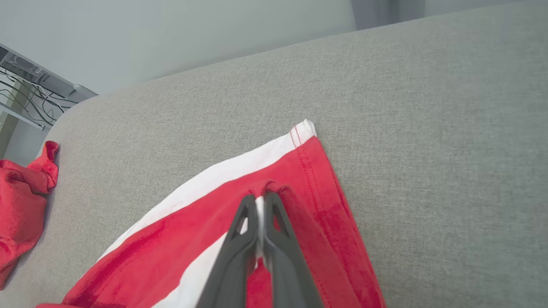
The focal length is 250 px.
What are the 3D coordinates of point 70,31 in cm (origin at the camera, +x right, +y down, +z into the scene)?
(-53.6, -32.6, 63.0)

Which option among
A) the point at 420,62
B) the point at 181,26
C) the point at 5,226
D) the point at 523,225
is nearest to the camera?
the point at 523,225

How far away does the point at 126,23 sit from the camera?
58.4 centimetres

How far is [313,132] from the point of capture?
192 millimetres

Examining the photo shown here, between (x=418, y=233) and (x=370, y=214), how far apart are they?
27mm

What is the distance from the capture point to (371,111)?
192mm

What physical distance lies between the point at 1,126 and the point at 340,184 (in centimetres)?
297.9

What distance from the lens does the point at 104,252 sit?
0.245 meters

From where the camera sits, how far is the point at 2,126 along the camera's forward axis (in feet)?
6.296

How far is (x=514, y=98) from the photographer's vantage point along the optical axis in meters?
0.157

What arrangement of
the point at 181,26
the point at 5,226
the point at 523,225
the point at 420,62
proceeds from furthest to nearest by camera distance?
the point at 181,26
the point at 5,226
the point at 420,62
the point at 523,225

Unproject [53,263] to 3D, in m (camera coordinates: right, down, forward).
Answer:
(-0.290, 0.142, 0.284)

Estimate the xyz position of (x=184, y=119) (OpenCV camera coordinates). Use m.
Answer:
(-0.105, -0.040, 0.287)

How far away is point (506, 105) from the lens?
156 mm

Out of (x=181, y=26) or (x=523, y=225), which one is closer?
(x=523, y=225)

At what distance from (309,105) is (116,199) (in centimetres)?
24.2

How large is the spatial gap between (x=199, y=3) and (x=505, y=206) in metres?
0.570

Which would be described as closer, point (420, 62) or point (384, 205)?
point (384, 205)

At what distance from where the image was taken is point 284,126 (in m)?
0.217

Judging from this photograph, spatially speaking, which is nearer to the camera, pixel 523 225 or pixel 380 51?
pixel 523 225

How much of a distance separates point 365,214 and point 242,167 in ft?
0.322

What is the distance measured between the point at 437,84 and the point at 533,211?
0.097m

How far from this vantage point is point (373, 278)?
13.0 cm
